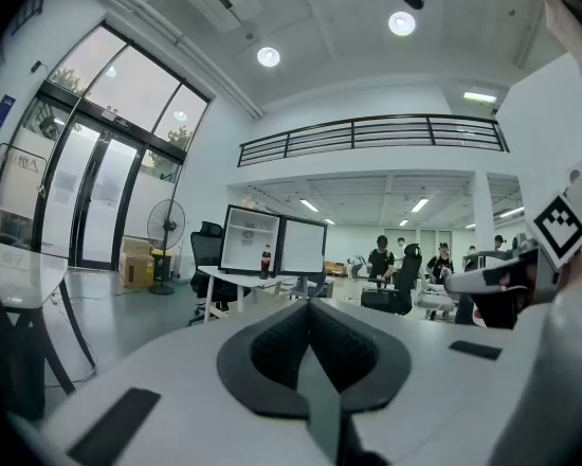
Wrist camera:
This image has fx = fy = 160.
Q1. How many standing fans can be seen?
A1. One

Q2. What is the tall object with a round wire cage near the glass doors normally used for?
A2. Moving air to cool people

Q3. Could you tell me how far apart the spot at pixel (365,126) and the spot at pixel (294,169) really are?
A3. 173 cm

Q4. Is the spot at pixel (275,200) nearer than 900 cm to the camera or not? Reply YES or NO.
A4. YES

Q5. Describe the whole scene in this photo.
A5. This is a wide view of a bright, high-ceilinged room with white walls, seen from a gripper over a white table. There are tall glass doors on the left, desks and office chairs in the middle, and a railed upper level above. Several people are in the background, and a robot arm with a black and white square marker is on the right.

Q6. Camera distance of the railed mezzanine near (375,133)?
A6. 252 cm

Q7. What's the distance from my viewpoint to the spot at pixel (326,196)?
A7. 457 cm

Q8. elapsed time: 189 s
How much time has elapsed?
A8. 189 s

